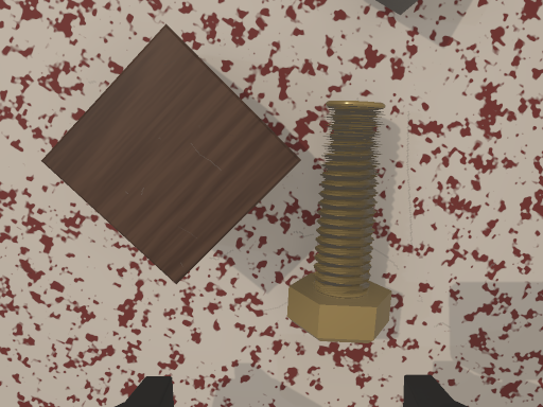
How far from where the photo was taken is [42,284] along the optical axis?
17.4cm

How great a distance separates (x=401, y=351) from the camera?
179 millimetres

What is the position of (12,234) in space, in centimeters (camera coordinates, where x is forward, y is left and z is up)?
(17.0, 9.7, -1.2)

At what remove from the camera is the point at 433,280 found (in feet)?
0.573

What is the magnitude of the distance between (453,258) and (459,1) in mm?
92

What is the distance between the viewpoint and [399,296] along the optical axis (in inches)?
6.91

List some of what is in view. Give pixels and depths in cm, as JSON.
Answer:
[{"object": "bolt", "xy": [345, 236], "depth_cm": 14.8}, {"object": "cube", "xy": [171, 156], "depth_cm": 11.8}]

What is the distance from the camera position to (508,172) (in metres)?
0.168

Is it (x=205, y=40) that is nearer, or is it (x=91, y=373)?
(x=205, y=40)

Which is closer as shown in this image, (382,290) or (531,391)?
(382,290)

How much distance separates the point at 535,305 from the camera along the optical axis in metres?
0.177

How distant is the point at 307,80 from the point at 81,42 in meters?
0.080

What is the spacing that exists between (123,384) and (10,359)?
45 millimetres

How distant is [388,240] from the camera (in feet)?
0.563

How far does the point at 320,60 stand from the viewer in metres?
0.161

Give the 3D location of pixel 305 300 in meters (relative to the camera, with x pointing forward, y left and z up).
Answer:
(0.149, -0.011, -0.032)
